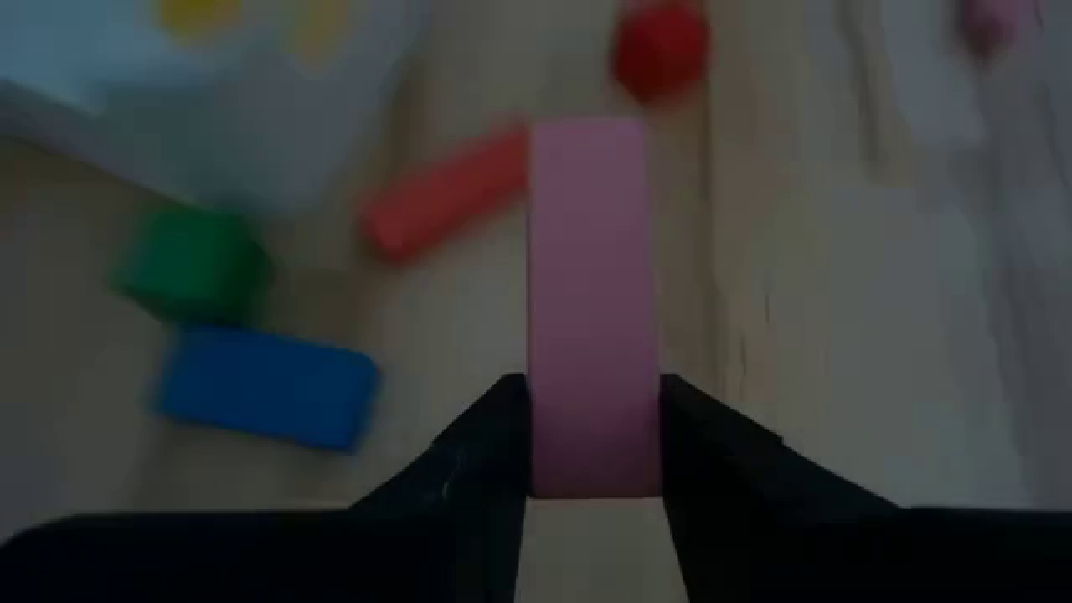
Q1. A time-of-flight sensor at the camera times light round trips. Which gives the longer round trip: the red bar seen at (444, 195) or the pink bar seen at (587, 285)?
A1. The red bar

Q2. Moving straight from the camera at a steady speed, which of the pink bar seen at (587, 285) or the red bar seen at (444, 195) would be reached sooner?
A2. The pink bar

